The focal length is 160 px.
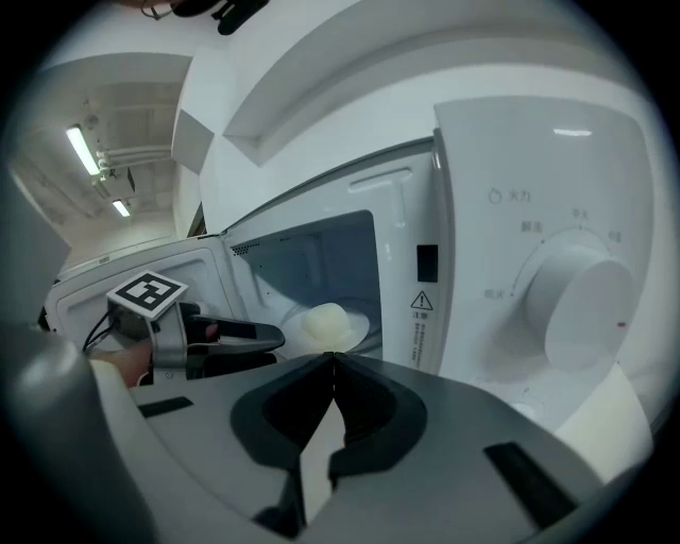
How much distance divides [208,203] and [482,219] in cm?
94.0

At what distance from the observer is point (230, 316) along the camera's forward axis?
0.267m

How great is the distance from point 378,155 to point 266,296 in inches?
13.54

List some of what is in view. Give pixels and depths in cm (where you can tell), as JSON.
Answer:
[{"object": "pale round bun", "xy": [324, 323], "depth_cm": 25.7}, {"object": "large dial", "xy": [579, 307]}, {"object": "white plate", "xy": [359, 325], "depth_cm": 25.1}]

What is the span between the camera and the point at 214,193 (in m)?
0.537

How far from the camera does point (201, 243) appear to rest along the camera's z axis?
22.2cm

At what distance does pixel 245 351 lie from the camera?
5.69 inches

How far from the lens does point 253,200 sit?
1.968 ft

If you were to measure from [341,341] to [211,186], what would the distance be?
79.6cm

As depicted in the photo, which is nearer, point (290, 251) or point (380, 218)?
point (380, 218)

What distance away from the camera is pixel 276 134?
48.0cm

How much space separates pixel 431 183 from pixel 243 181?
74.2cm

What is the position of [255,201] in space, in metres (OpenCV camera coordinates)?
(-0.360, -0.301, 0.609)

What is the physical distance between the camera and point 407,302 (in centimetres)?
9.6

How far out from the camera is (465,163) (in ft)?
0.125

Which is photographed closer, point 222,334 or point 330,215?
point 330,215

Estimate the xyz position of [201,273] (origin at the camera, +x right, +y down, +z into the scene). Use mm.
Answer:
(-240, 3, 228)
